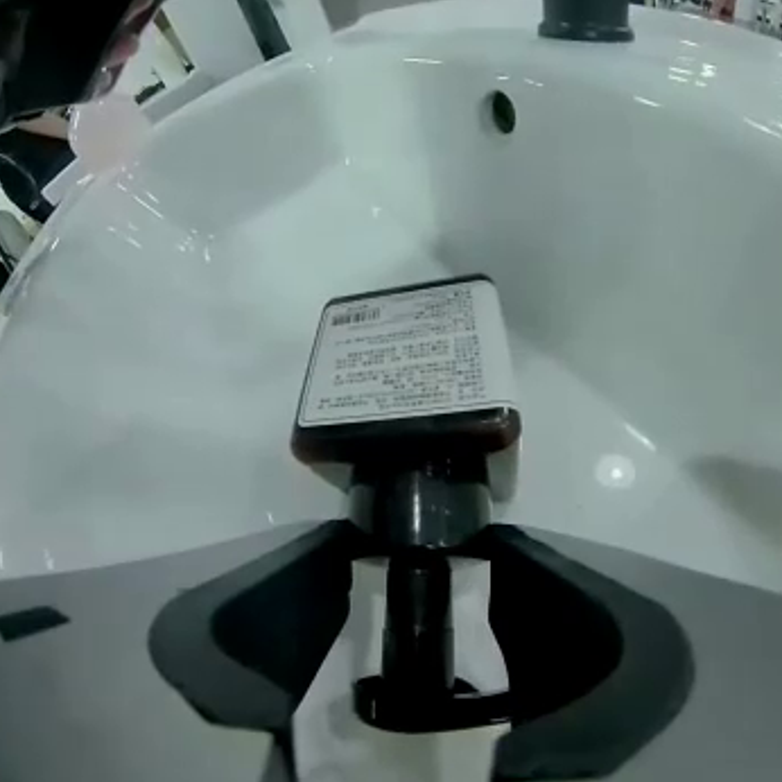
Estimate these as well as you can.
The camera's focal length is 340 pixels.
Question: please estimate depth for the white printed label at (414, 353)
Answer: Estimated at 9.5 centimetres.

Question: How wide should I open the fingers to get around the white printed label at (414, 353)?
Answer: Close to 5.6 centimetres.

